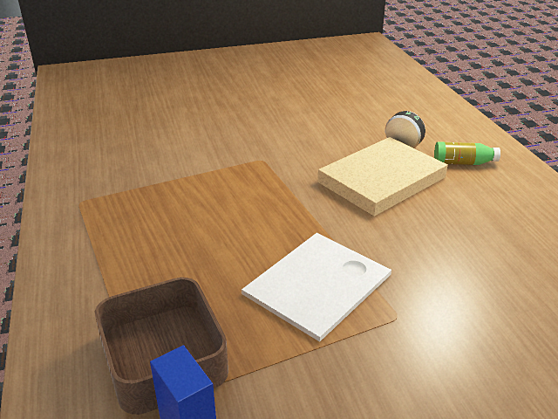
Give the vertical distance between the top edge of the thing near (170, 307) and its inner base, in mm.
57
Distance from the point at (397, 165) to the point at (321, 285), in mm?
388
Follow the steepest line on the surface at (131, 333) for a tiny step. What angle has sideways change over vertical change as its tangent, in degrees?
90
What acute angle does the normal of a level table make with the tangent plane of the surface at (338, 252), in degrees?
90
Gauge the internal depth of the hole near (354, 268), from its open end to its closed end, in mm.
7
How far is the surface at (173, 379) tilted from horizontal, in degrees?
0
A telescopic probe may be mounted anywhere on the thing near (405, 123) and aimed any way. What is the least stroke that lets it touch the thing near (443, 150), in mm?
32
